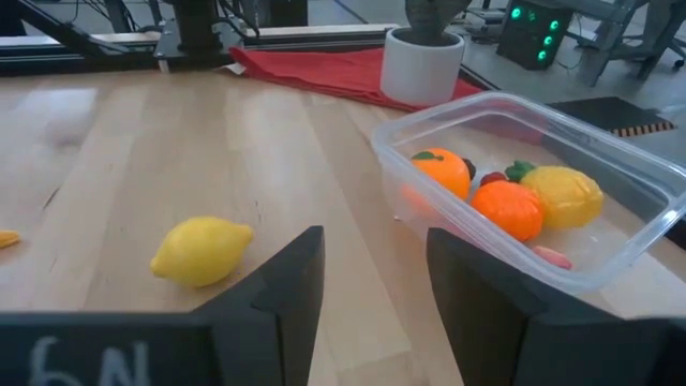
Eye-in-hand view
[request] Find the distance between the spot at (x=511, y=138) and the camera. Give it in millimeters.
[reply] 366 millimeters
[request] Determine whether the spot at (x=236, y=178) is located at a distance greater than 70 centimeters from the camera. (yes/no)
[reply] no
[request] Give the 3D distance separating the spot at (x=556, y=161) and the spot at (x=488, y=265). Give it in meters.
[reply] 0.284 meters
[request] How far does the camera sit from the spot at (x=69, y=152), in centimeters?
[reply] 34.1 centimeters
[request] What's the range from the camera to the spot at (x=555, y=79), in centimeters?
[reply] 281.3 centimeters
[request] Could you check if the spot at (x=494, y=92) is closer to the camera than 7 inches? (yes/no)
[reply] no
